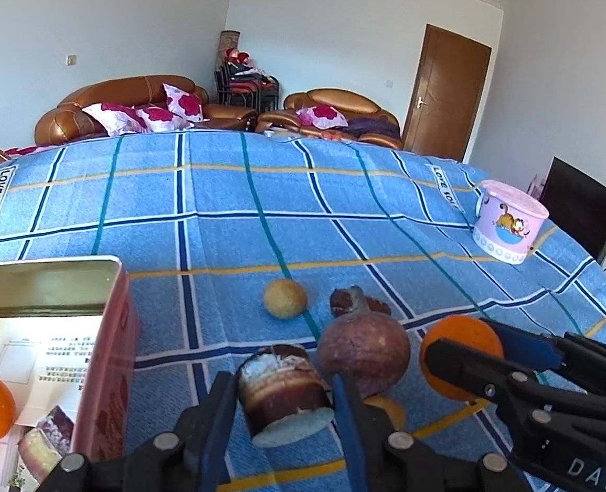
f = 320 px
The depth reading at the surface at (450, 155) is 3.88m.
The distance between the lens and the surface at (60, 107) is 1.71m.
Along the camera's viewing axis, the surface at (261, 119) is 3.22m out.
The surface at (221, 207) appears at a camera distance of 0.30m.
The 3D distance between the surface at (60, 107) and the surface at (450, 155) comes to 4.29m.
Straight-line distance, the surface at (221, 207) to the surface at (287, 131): 2.92m.
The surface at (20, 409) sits 0.10m from the camera.
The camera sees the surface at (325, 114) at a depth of 3.21m.
